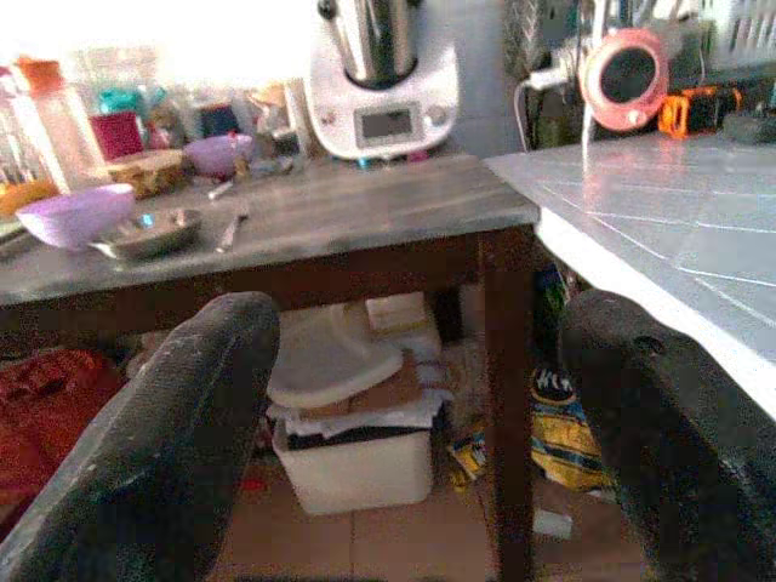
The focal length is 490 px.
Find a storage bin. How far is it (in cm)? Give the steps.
Position in the image: (383, 472)
Opposite edges: (286, 467), (432, 477)
Size in pixels = sqrt((432 - 286)**2 + (477 - 467)**2) = 146 px
Real size ~ 31.0 cm
Depth = focal length * real size / size in pixels = 490 * 31.0 / 146 = 104.0 cm
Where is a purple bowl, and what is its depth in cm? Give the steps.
Position in the image: (214, 154)
Opposite edges: (191, 159), (251, 155)
Size in pixels = sqrt((251 - 191)**2 + (159 - 155)**2) = 60 px
Real size ~ 11.9 cm
Depth = focal length * real size / size in pixels = 490 * 11.9 / 60 = 97.2 cm
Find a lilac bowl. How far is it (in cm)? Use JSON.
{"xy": [52, 224], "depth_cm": 61.1}
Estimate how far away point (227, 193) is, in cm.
86.0
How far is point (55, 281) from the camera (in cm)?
57.2
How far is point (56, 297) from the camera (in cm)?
56.0
